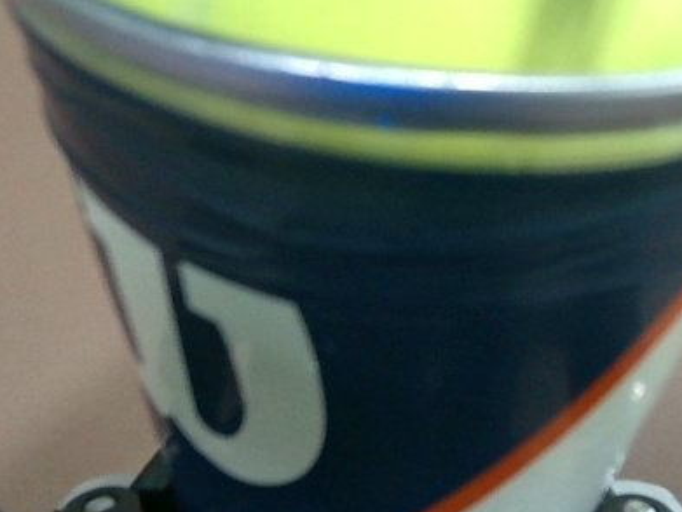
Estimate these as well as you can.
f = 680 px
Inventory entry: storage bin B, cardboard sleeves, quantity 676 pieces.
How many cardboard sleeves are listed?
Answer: The entry lists 676 pieces.
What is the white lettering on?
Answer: The dark navy container's side.
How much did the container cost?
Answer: I can't tell its price from the photo.
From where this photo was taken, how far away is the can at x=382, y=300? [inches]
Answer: 2.9 inches.
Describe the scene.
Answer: A close, slightly blurry view shows a dark navy container with a silvery rim and bright yellow-green at the top. Its side has large white lettering and an orange and white diagonal band. The background is plain brown, and parts of a gripper show at the bottom corners.
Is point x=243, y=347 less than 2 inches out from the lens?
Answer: Nope.
